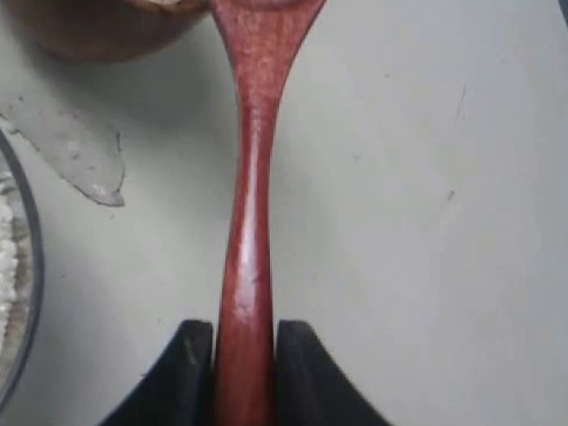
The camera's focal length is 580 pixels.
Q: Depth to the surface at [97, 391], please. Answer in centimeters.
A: 23.4
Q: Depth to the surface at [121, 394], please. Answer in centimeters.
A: 24.0
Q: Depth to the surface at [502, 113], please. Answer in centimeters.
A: 40.1
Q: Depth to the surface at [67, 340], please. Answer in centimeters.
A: 22.6
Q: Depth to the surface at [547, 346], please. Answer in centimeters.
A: 44.1
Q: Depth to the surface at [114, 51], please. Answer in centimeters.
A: 18.8
